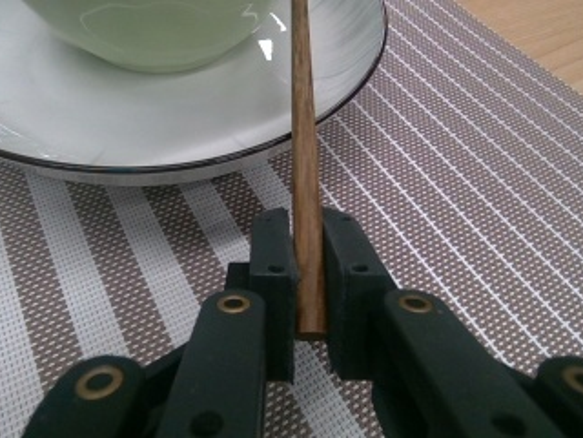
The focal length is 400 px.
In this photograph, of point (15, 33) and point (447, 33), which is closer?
point (15, 33)

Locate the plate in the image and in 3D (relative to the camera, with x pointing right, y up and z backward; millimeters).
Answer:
(148, 137), at (-52, 29, -140)

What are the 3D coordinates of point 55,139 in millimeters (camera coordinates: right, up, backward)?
(-83, 28, -132)

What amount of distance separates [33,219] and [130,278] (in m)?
0.04

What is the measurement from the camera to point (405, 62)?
198mm

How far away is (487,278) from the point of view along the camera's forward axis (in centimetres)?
13.8

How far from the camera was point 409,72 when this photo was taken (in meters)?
0.20

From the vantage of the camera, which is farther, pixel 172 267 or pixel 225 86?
pixel 225 86

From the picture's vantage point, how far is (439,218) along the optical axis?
0.489 feet

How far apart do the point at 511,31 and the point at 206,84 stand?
17.5 centimetres

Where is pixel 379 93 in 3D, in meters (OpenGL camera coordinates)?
(0.040, 0.057, -0.183)

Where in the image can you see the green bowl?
[148,28]

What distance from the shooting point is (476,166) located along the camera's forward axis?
0.17m

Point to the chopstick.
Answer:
[306, 183]

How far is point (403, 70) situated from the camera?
7.67 inches

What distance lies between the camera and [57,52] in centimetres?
15.7

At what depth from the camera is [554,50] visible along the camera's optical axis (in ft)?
0.72

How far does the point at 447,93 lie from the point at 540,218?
0.07 metres
